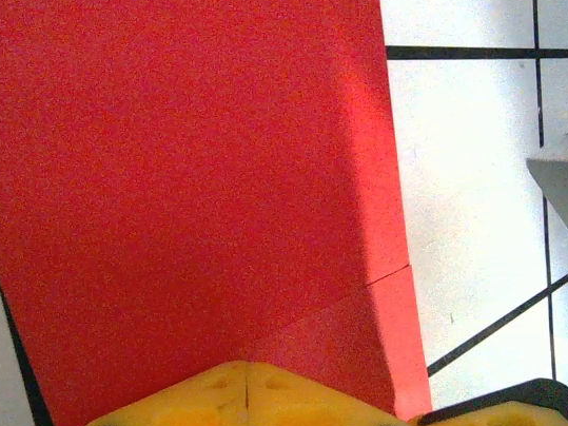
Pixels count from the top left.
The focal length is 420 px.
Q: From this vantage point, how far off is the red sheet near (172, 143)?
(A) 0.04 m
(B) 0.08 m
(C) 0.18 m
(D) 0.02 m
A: B
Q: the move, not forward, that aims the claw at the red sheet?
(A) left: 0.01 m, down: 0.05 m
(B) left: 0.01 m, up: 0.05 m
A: B
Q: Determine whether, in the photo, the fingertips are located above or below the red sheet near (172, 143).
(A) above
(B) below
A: B
